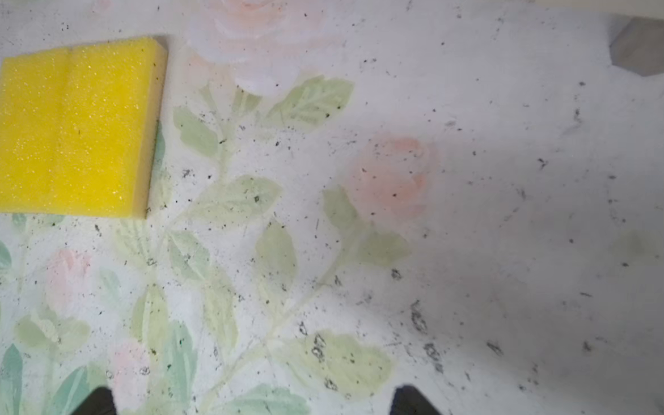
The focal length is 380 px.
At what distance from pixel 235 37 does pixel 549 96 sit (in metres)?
0.180

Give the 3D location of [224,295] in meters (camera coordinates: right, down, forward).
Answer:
(-0.064, 0.049, 0.219)

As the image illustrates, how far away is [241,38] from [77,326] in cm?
21.2

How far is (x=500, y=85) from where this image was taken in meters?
0.216

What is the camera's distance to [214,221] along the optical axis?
0.744 feet

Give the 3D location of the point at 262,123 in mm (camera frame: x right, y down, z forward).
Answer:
(-45, -49, 232)

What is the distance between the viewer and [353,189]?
0.715 feet

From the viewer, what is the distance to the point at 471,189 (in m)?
0.210

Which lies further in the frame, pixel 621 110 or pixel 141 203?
pixel 141 203

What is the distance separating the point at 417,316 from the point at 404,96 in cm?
11.0

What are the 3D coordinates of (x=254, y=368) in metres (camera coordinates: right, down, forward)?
(-0.044, 0.083, 0.210)

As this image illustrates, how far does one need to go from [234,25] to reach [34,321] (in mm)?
239

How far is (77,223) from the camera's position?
0.793 ft

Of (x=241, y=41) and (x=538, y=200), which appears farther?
(x=241, y=41)

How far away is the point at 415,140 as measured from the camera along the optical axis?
217 mm

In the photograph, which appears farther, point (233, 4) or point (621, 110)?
point (233, 4)

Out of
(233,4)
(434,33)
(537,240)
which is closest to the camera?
(537,240)

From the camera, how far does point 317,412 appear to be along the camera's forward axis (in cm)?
20.3

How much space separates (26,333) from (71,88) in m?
0.166

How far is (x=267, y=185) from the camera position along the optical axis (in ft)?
0.739

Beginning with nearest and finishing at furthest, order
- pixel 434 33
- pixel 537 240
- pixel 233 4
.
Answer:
1. pixel 537 240
2. pixel 434 33
3. pixel 233 4

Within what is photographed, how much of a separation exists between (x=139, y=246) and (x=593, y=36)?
0.272 metres

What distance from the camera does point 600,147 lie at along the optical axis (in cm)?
20.5
